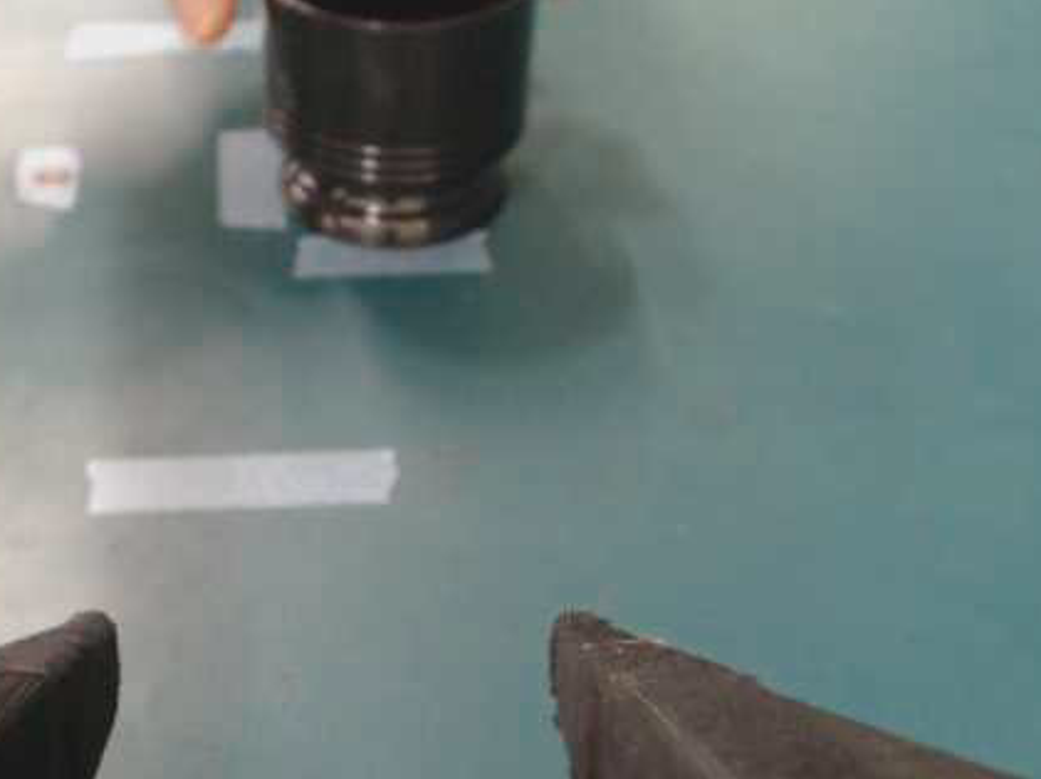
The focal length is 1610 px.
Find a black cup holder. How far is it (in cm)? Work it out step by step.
Location: (396, 102)
Endpoints: (268, 119), (522, 119)
Size in pixels = 522 - 268 = 254 px
Real size ≈ 6.9 cm
Depth = focal length * real size / size in pixels = 1610 * 6.9 / 254 = 43.7 cm
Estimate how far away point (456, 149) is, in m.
0.422
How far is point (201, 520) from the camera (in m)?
0.362
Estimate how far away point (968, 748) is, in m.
0.318
